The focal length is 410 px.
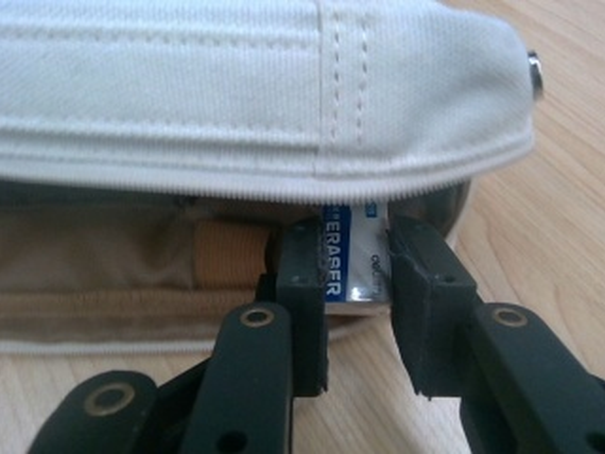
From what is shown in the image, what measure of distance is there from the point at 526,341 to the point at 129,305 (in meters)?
0.119

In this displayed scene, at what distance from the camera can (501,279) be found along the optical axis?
134 millimetres

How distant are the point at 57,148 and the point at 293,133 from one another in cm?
3.9

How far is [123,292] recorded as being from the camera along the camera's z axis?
14.1 cm

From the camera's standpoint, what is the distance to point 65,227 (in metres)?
0.155

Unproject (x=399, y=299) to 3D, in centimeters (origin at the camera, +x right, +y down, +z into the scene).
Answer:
(2.1, 1.5, 8.6)

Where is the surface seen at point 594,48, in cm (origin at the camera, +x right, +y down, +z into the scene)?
(13.3, -8.2, 18.0)

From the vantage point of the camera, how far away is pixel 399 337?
8.7 cm

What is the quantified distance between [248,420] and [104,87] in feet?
0.174

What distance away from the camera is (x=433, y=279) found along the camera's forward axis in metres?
0.072

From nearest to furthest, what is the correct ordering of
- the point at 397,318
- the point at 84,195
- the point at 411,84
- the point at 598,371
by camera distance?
the point at 411,84, the point at 397,318, the point at 598,371, the point at 84,195

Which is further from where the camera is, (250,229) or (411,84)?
(250,229)

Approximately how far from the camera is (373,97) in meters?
0.061

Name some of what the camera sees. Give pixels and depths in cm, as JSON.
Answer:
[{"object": "white eraser", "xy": [350, 256], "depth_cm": 9.1}]

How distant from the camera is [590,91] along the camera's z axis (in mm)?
169

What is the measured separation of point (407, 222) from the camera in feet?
0.308

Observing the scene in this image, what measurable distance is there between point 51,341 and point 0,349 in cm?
1.5

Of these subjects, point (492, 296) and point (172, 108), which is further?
point (492, 296)
